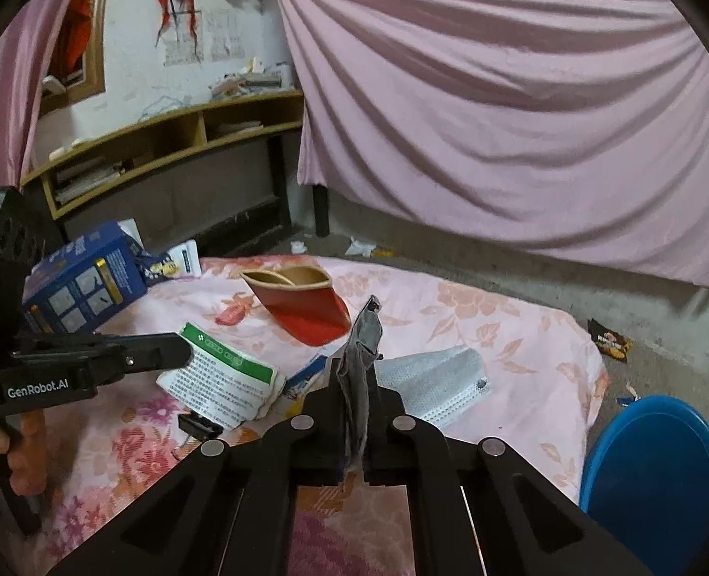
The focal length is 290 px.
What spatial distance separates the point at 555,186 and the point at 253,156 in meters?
1.306

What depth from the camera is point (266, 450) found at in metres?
0.064

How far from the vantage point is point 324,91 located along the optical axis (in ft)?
2.904

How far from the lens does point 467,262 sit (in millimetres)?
1088

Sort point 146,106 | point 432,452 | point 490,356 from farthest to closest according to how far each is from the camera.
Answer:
point 146,106
point 490,356
point 432,452

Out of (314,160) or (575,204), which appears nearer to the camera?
(575,204)

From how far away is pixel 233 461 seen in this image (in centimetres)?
6.3

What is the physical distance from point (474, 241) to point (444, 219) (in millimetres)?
190

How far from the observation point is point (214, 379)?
0.503ft

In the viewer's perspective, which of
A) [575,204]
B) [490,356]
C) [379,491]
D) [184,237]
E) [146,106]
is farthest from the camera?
[184,237]

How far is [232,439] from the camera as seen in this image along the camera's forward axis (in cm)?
13.9

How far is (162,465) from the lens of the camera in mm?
113

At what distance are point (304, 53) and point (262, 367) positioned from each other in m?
1.163

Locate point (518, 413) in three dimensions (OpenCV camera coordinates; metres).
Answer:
(0.106, 0.080, 0.150)

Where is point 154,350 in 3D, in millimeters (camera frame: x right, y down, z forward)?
(-109, 34, 127)

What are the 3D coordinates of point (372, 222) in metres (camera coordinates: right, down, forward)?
(0.082, -0.292, 1.264)

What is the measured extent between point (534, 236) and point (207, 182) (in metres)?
1.320

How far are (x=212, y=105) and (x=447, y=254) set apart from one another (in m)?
1.023

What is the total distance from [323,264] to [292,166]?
1.230m

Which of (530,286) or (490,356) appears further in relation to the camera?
(530,286)

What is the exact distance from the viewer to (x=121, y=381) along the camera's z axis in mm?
158

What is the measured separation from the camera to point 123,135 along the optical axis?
1.656ft

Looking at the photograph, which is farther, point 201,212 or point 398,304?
point 201,212
